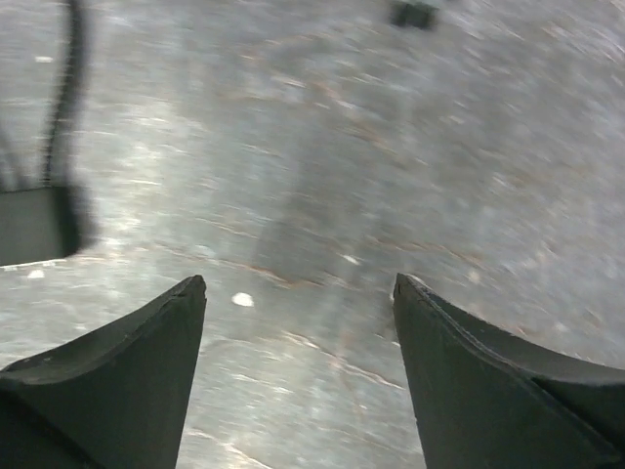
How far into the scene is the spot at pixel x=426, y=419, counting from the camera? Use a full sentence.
In this image, the depth of the spot at pixel x=426, y=419 is roughly 4.4 in.
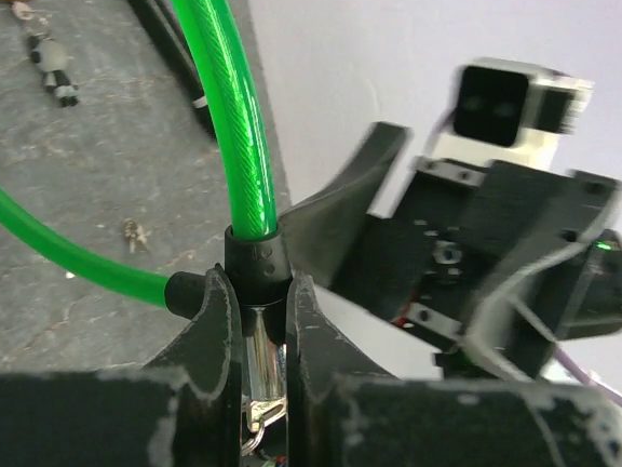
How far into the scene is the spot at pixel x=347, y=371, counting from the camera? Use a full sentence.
In this image, the depth of the spot at pixel x=347, y=371 is roughly 3.1 in.
